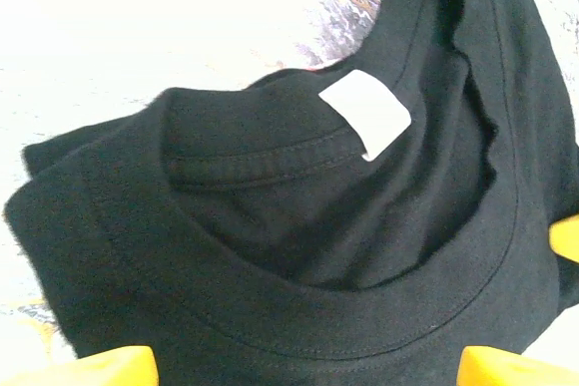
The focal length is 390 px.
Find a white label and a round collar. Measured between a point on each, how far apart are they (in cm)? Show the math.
White label: pixel (366, 115), depth ~ 13.5 cm
Round collar: pixel (306, 312), depth ~ 13.9 cm
Difference across the image ~ 7.2 cm
Depth difference = 13.9 - 13.5 = 0.4 cm
Distance = sqrt(difference across the image**2 + depth difference**2) = sqrt(7.2**2 + 0.4**2) = 7.2 cm
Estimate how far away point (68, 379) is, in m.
0.073
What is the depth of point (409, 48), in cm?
15.4
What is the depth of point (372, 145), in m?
0.136
